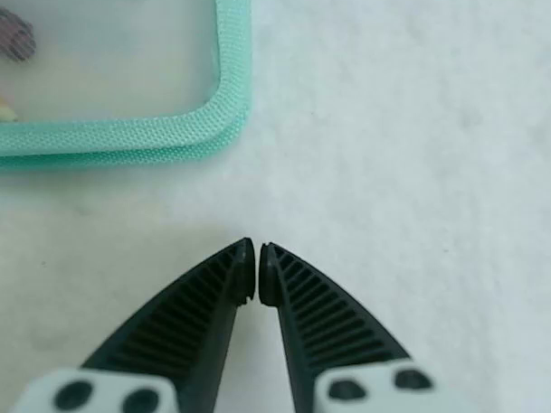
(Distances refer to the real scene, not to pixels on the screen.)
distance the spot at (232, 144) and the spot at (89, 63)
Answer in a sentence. Measured in 3D, the distance from the spot at (232, 144) to the spot at (89, 63) is 7 centimeters.
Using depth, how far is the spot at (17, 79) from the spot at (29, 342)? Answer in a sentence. The Euclidean distance from the spot at (17, 79) to the spot at (29, 342) measures 11 centimeters.
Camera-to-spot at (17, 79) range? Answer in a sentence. Relative to the camera, the spot at (17, 79) sits at a depth of 18 centimeters.
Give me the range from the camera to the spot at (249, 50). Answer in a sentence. The spot at (249, 50) lies at roughly 17 centimeters from the camera.
